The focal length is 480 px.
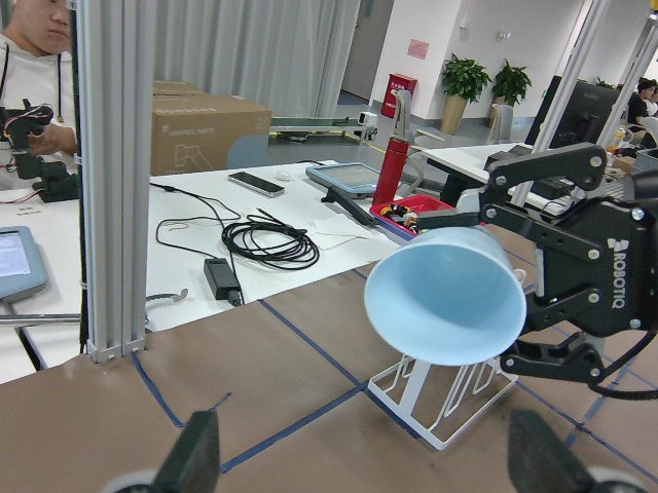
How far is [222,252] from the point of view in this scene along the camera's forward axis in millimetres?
1061

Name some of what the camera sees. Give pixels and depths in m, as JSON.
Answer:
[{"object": "cup", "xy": [447, 298], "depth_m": 0.335}, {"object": "rack", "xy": [442, 406], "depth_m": 0.686}]

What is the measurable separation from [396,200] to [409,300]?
1.18m

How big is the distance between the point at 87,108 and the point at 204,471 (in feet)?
1.40

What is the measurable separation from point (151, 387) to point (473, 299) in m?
0.44

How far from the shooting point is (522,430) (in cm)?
13.7

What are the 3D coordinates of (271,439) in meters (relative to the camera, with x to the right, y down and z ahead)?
(-0.072, 0.229, 0.572)

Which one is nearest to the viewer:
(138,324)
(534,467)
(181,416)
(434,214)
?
(534,467)

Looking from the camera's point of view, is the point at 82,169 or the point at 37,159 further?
the point at 37,159

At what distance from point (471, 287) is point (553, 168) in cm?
9.5

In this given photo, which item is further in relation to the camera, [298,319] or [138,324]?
[298,319]

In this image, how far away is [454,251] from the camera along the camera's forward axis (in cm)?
32.4

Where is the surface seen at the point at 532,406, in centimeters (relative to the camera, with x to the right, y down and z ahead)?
(30.7, 24.2, 73.0)

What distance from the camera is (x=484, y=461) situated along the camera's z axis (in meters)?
0.62

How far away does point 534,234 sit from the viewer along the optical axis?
0.949 ft

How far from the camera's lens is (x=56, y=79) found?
4.401 ft

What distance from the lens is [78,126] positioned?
478 millimetres

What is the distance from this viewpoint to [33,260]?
2.727 feet
